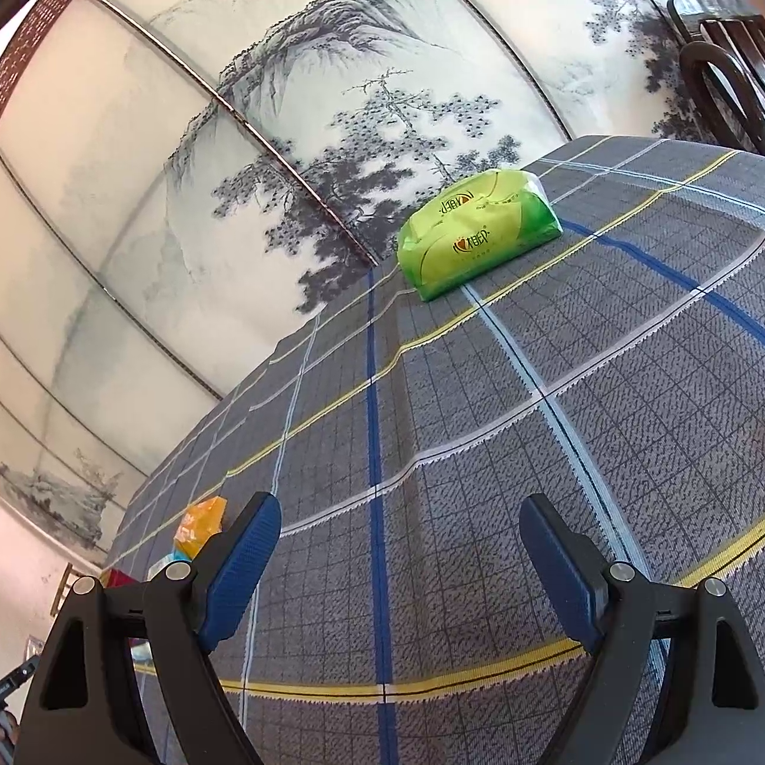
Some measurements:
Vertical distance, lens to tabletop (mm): 123
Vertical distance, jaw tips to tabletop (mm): 34
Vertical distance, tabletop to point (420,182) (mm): 49
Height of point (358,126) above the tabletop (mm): 203
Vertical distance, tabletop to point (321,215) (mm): 113
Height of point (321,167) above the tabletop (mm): 183
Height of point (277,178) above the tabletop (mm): 223
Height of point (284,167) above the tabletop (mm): 229
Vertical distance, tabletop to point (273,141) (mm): 282
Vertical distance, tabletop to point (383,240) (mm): 0
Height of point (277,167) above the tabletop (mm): 239
